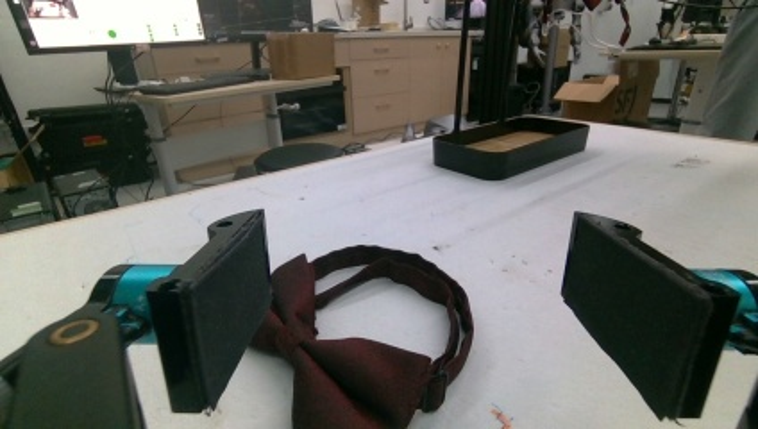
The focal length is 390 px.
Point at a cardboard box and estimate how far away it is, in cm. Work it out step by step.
Position in the image: (301, 50)
Edge pixels: (269, 56), (333, 56)
Size in pixels = 333 - 269 = 64 px
True size ≈ 27.1 cm
Distance = focal length × true size / size in pixels = 390 × 27.1 / 64 = 165.1 cm
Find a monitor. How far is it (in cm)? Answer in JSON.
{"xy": [65, 25], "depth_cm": 125.4}
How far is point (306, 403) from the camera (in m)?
0.141
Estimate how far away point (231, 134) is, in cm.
191.1
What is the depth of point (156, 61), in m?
2.116
